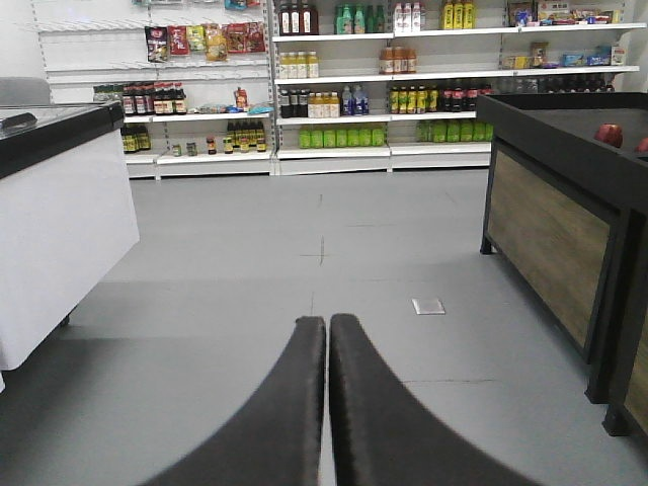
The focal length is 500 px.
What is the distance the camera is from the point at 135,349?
6.008ft

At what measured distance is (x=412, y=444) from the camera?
68mm

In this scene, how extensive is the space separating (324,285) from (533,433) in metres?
1.07

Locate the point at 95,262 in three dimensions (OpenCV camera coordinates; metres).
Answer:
(-0.713, 0.110, 1.592)

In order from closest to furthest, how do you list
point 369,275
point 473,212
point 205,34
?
point 369,275, point 473,212, point 205,34

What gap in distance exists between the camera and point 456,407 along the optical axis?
148.8 centimetres

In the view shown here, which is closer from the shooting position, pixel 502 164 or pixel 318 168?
pixel 502 164

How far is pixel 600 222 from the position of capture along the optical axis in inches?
54.67

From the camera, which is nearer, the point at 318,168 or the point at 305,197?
the point at 305,197

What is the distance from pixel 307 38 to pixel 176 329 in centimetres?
257.9

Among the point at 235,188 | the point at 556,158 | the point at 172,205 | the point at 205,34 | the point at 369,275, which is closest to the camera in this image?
the point at 556,158

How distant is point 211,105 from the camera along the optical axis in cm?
409.9

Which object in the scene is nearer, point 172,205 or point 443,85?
point 172,205

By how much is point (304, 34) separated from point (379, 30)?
23.82 inches

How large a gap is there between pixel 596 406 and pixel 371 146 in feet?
9.64

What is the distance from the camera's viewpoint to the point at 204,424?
146.2cm

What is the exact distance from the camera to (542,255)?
1.78m

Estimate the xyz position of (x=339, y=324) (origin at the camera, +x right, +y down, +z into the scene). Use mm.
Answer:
(4, 22, 112)

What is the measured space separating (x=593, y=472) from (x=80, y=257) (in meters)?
1.50

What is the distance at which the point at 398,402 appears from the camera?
80mm

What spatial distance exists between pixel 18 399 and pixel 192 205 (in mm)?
1923

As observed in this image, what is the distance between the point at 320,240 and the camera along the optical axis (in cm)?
272.0

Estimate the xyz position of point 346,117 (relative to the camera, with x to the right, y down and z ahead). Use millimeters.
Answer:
(195, -862, 3922)
